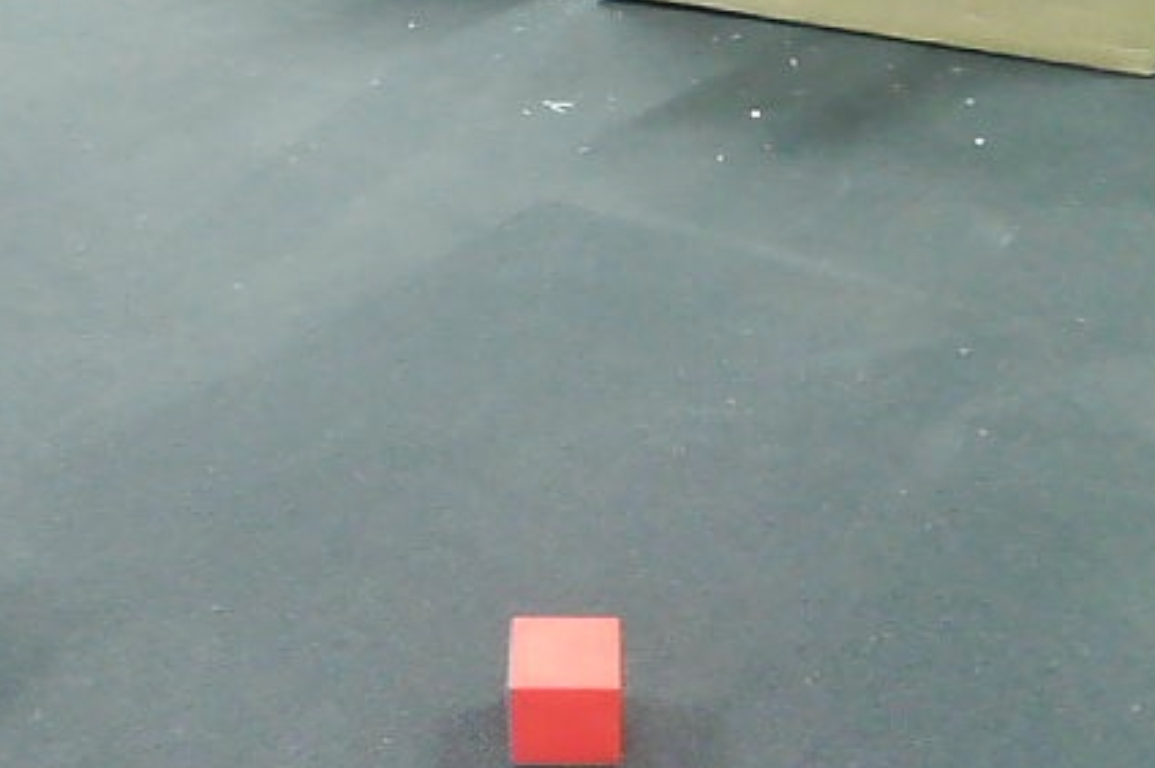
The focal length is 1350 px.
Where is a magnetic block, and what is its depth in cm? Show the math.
Pixel: (567, 660)
Edge pixels: (565, 619), (565, 763)
Span in pixels = 763 − 619 = 144 px
Actual span ≈ 4.5 cm
Depth = focal length × actual span ÷ span in pixels = 1350 × 4.5 ÷ 144 = 42.2 cm
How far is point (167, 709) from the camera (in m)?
0.46
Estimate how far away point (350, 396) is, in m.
0.61
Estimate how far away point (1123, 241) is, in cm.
70.6
